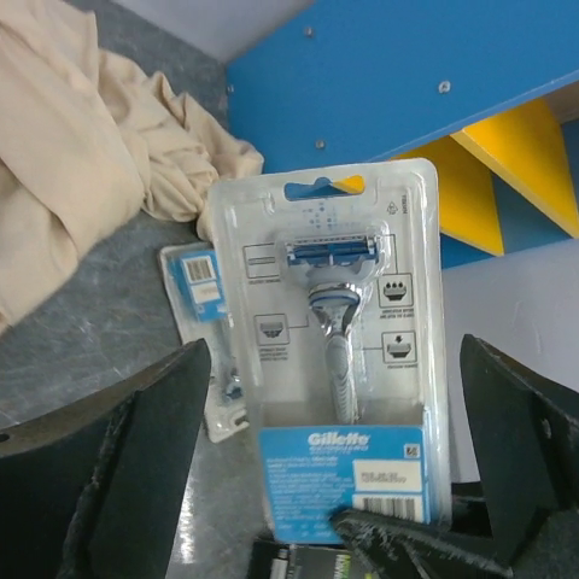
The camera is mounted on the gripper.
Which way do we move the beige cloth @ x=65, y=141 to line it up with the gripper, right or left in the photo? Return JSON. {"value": "right"}
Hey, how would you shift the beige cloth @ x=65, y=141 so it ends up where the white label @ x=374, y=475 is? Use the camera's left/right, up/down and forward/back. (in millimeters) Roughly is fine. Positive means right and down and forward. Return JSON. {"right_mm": 223, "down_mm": 201, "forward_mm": -127}
